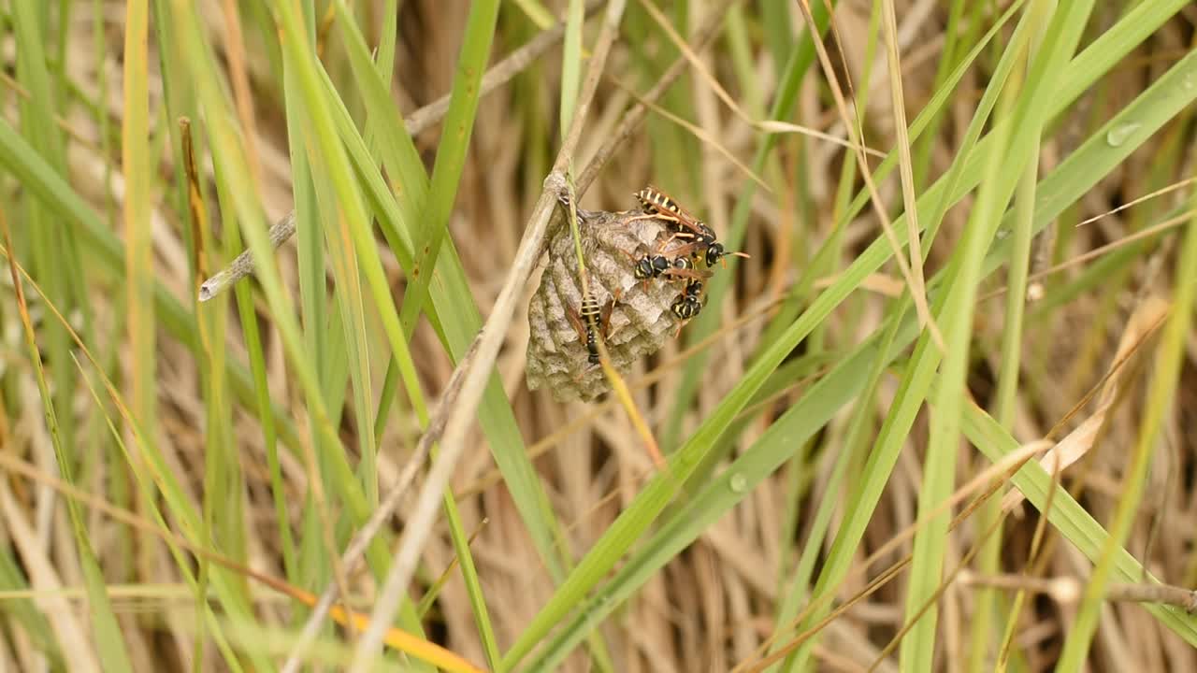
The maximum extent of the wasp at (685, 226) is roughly 1.8 centimeters.
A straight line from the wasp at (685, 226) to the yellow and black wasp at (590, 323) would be 2.4 centimeters long.
